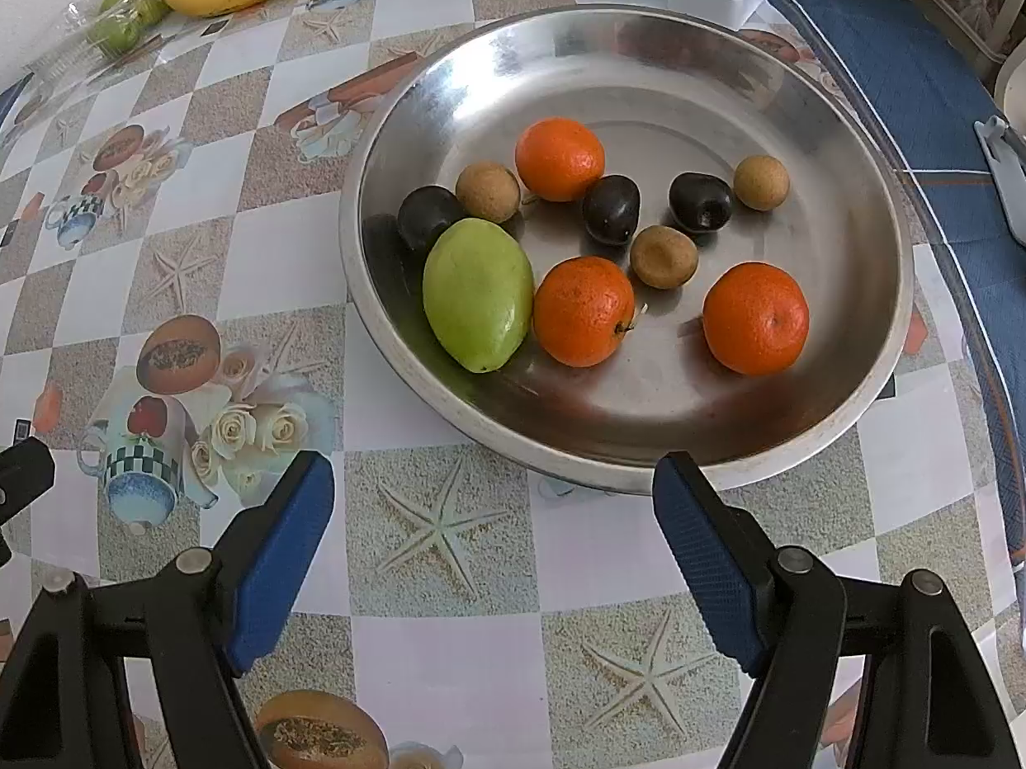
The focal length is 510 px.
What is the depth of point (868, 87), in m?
0.229
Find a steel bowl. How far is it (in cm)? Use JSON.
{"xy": [678, 95], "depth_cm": 22.8}
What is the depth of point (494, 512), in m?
0.163
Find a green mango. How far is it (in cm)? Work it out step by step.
Position in the image: (475, 270)
Edge pixels: (478, 219), (478, 372)
Size in the image = 372 - 219 = 153 px
True size ≈ 5.3 cm
Depth = focal length * true size / size in the image = 510 * 5.3 / 153 = 17.7 cm
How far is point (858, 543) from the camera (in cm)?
14.0
